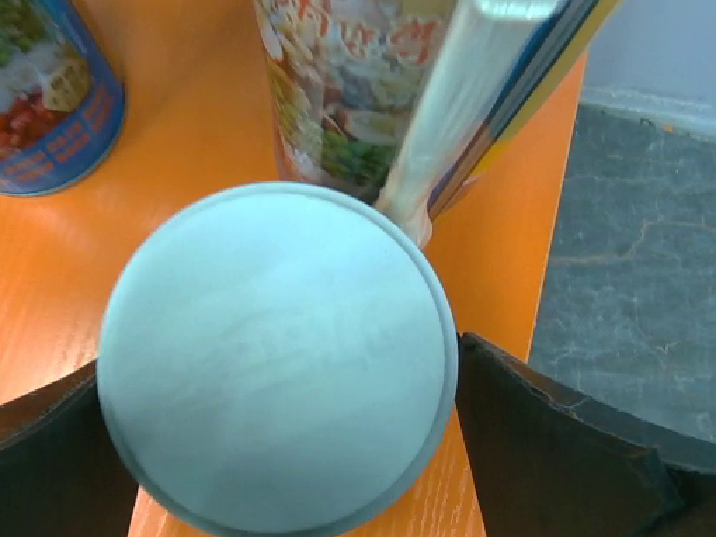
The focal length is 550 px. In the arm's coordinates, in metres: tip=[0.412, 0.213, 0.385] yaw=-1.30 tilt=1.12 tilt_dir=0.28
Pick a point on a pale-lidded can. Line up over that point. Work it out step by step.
Pale-lidded can: pixel (354, 21)
Spot straight below the gripper: (304, 351)
Gap right in the image ≈ 0.008 m
Gap up in the image ≈ 0.032 m
Image right, in the arm's axes = (cos(yaw), sin(yaw)) = (cos(-1.30), sin(-1.30)) = (0.267, -0.964)
Image up, in the arm's axes = (-sin(yaw), cos(yaw)) = (0.964, 0.267)
Move = gap right × image right + gap up × image up = 0.008 × (0.267, -0.964) + 0.032 × (0.964, 0.267) = (0.033, 0.001) m
New position = tip + move = (0.412, 0.213) + (0.033, 0.001) = (0.445, 0.214) m
Distance to move = √(0.033² + 0.001²) = 0.033 m
Lined up to begin with (within 0.02 m)? 0.033 ≥ 0.02, so no
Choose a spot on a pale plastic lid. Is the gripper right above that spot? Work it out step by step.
Pale plastic lid: pixel (278, 364)
Spot straight below the gripper: (304, 351)
Gap right in the image ≈ -0.003 m
Gap up in the image ≈ -0.008 m
Image right, in the arm's axes = (cos(yaw), sin(yaw)) = (cos(-1.30), sin(-1.30)) = (0.267, -0.964)
Image up, in the arm's axes = (-sin(yaw), cos(yaw)) = (0.964, 0.267)
Move = gap right × image right + gap up × image up = -0.003 × (0.267, -0.964) + (-0.008) × (0.964, 0.267) = (-0.009, 0.001) m
New position = tip + move = (0.412, 0.213) + (-0.009, 0.001) = (0.403, 0.214) m
Distance to move = √((-0.009)² + 0.001²) = 0.009 m
Lined up (within 0.02 m)? 0.009 < 0.02, so yes
